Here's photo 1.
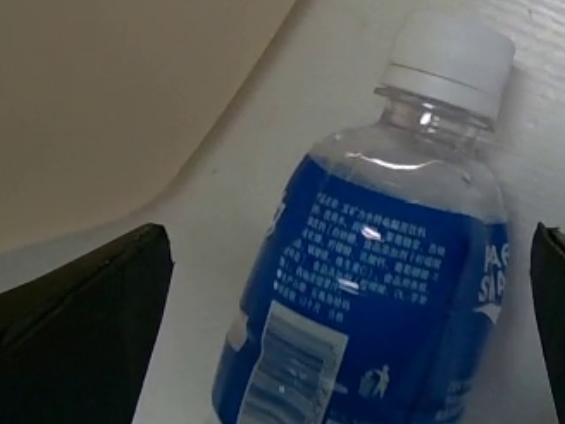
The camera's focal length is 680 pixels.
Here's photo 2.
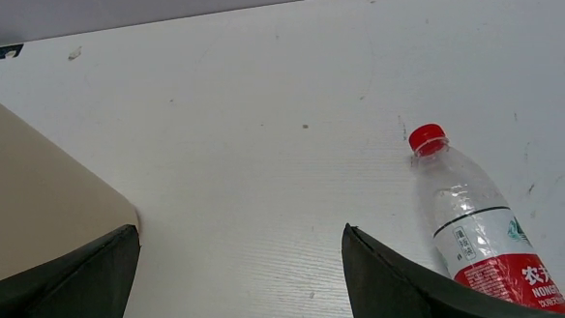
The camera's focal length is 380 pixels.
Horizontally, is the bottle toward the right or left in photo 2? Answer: Right.
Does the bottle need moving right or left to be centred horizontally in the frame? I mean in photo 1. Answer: Left.
